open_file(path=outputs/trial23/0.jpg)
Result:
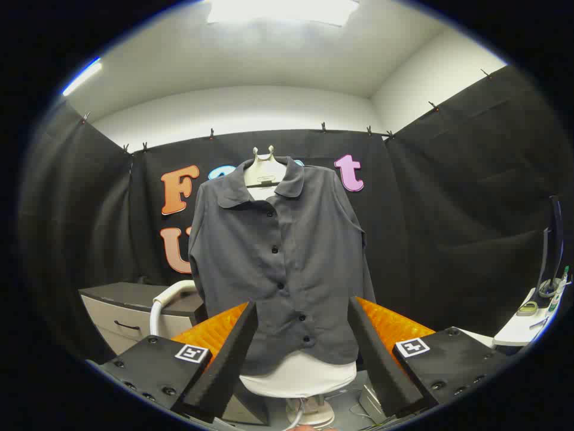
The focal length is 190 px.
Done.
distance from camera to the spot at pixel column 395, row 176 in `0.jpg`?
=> 1123 mm, roughly.
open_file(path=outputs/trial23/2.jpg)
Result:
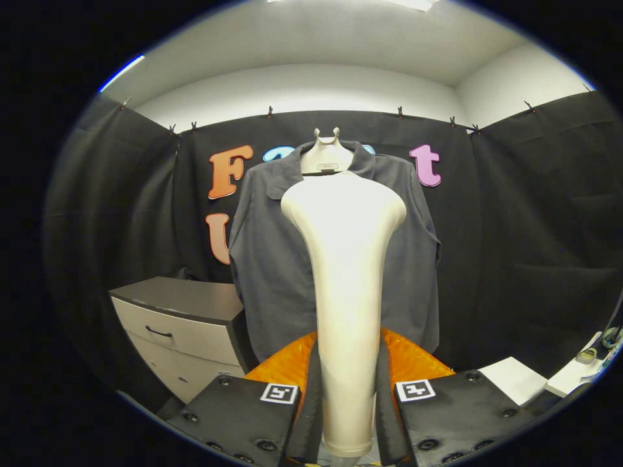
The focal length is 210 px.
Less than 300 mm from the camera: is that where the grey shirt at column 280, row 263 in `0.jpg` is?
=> No.
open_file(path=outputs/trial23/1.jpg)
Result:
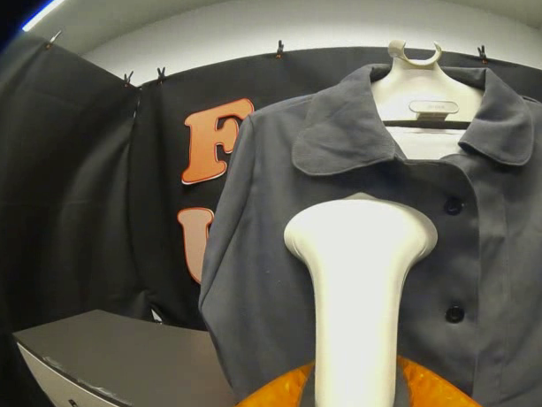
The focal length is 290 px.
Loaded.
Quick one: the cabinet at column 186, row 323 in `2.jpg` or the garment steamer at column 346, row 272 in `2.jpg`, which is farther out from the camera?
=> The cabinet is deeper.
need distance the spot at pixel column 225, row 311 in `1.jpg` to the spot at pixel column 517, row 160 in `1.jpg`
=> Estimated: 279 mm.
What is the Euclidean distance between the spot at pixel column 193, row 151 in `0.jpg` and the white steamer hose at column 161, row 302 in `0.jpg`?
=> Approximately 1171 mm.
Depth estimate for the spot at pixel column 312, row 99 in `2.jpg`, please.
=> About 1087 mm.
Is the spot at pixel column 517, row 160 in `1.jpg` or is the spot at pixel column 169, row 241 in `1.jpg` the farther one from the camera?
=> I think the spot at pixel column 169, row 241 in `1.jpg`.
